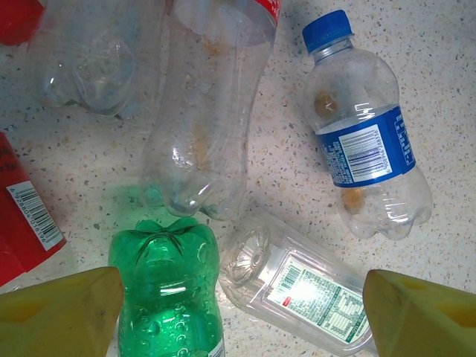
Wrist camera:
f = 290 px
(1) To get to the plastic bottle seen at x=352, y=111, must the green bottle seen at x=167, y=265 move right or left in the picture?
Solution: right
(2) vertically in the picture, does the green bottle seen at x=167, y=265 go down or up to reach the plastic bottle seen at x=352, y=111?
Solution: up
